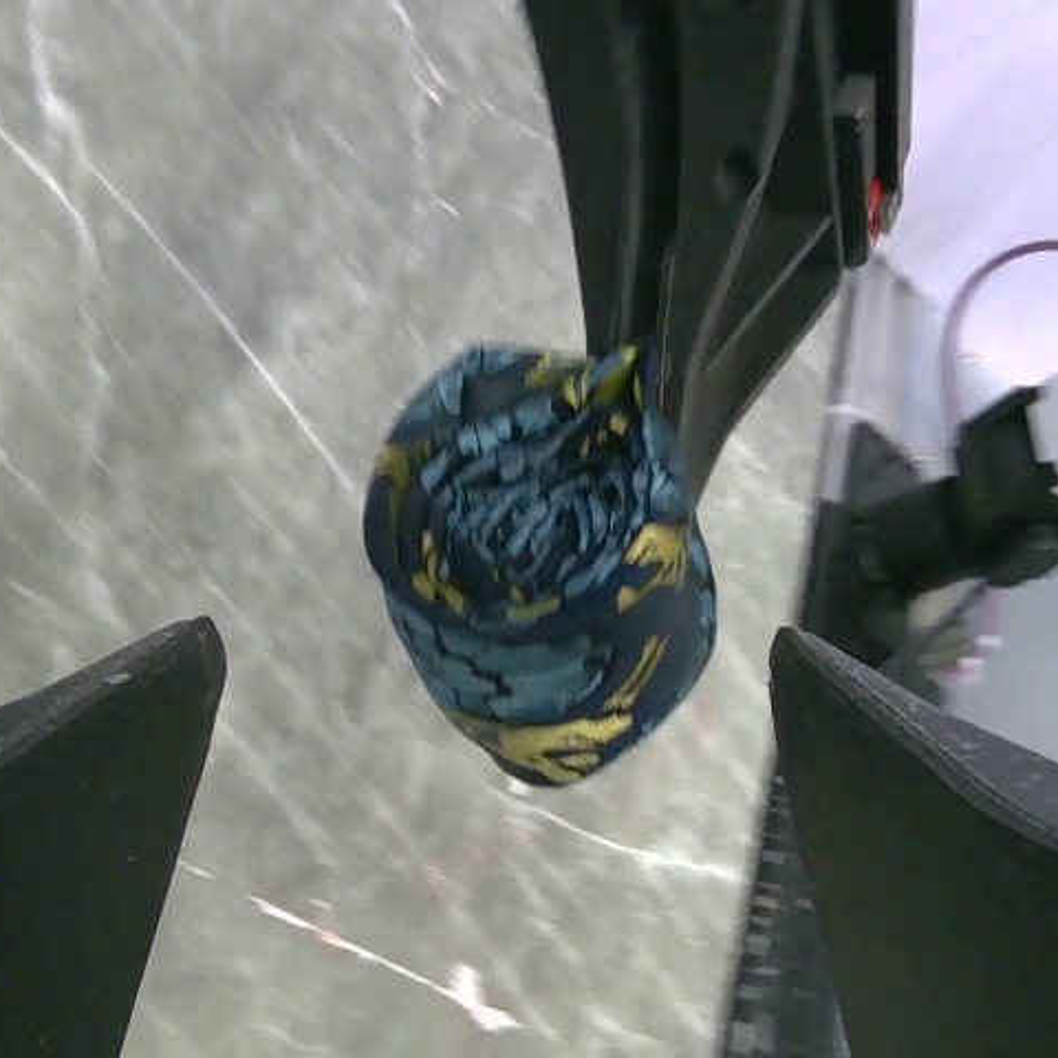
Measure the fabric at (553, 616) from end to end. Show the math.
True size ≈ 9.2 cm
Edges: (485, 347), (593, 772)
Apparent size = √((593 - 485)² + (772 - 347)²) = 439 px
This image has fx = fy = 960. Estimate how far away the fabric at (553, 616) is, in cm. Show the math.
Distance from the camera = focal length · true size / apparent size = 960 · 9.2 / 439 = 20.1 cm
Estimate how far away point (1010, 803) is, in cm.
8.1
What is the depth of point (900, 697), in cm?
11.1
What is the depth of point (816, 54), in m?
0.17
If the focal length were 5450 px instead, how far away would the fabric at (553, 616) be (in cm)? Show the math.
Distance from the camera = focal length · true size / apparent size = 5450 · 9.2 / 439 = 114.2 cm
